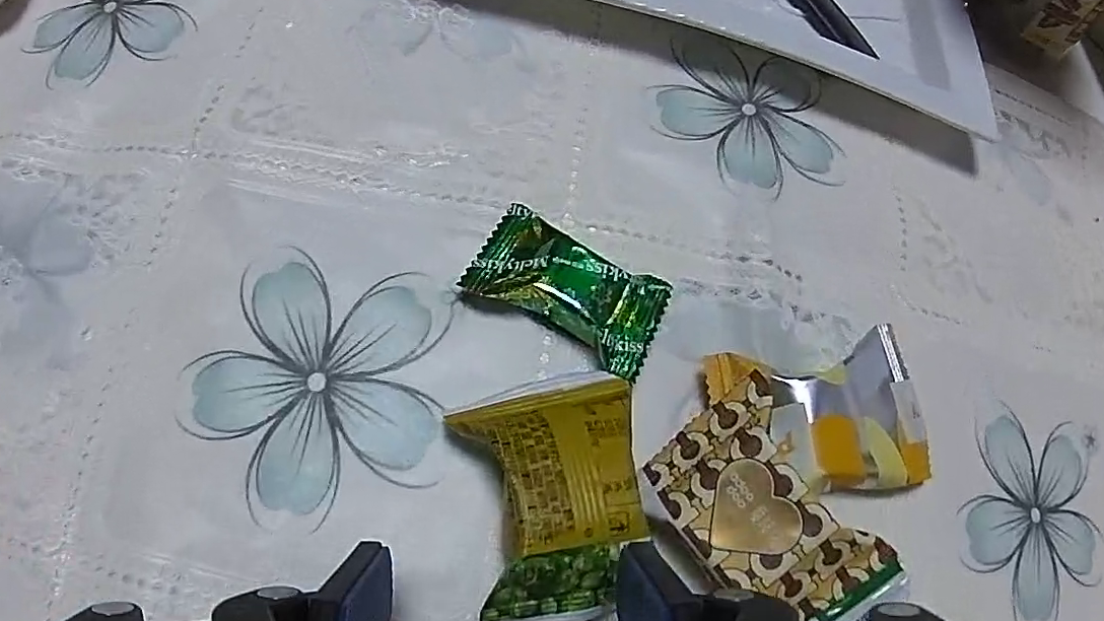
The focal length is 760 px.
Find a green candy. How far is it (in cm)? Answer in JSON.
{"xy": [535, 268], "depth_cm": 21.5}
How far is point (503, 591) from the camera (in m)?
0.180
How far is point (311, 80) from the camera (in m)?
0.245
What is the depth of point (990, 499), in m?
0.224
